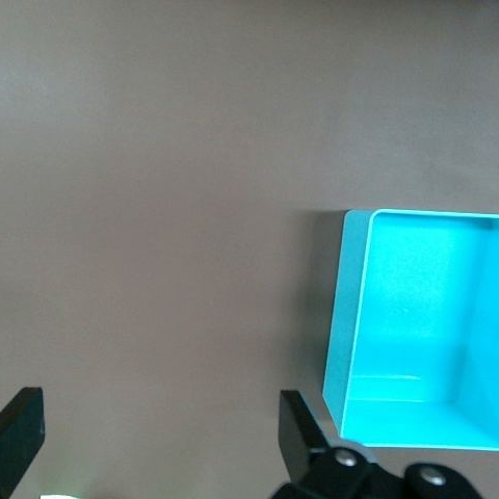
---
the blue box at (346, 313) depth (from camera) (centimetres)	55
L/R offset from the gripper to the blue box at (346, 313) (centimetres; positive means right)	23
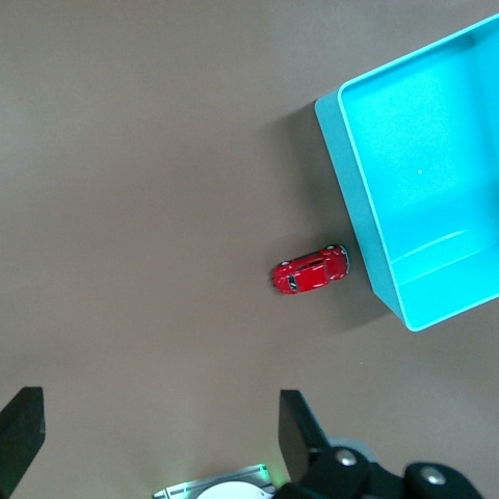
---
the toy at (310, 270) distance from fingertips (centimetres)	43
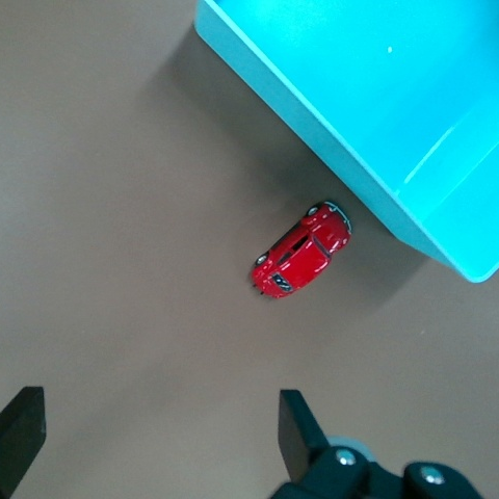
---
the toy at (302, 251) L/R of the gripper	right
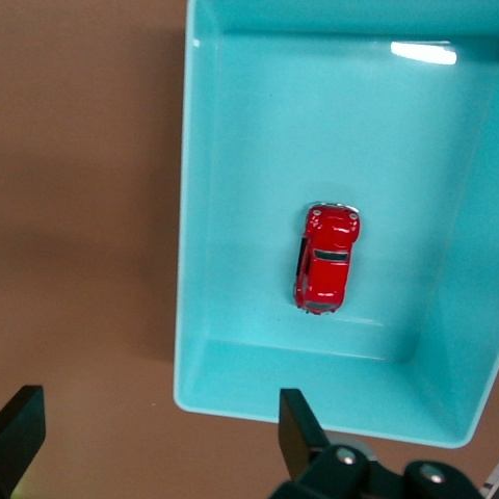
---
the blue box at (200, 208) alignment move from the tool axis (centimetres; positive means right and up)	[2, 7]
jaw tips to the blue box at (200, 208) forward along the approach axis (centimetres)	18
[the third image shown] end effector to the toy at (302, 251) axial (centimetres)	22
